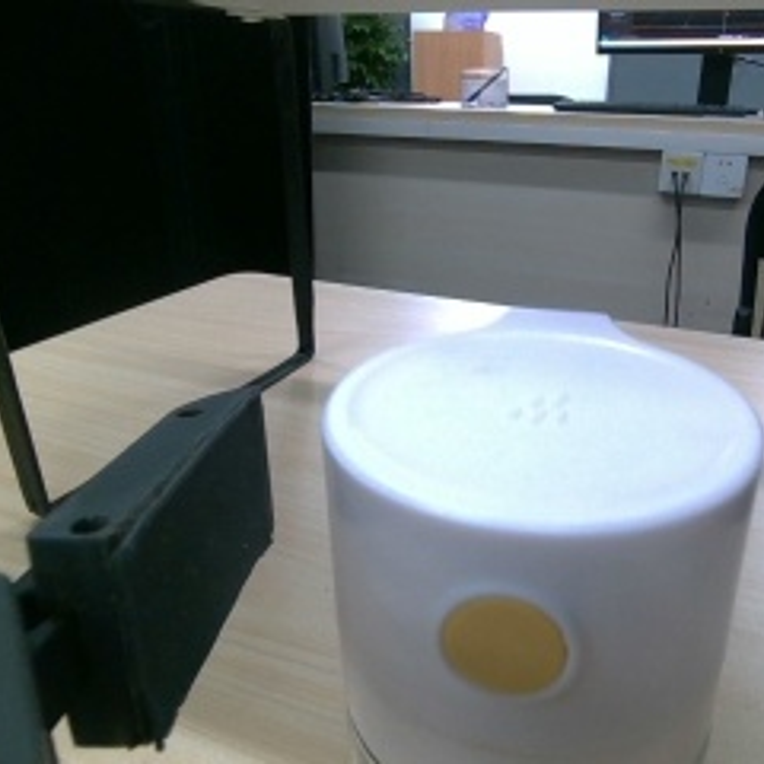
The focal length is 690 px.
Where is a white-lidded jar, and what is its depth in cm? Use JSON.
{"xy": [542, 453], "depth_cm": 8.4}
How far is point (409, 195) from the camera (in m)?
1.638
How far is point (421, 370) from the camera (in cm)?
10.6
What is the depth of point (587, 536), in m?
0.072
